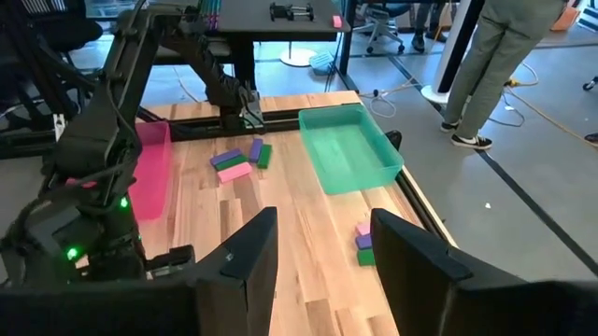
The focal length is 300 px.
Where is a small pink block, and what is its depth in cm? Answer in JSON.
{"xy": [237, 171], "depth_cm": 70.4}
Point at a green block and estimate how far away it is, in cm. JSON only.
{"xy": [266, 148], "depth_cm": 76.9}
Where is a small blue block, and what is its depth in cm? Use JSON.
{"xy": [360, 243], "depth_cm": 57.6}
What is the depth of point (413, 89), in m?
2.784
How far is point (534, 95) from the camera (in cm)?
280.2
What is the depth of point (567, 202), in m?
1.840
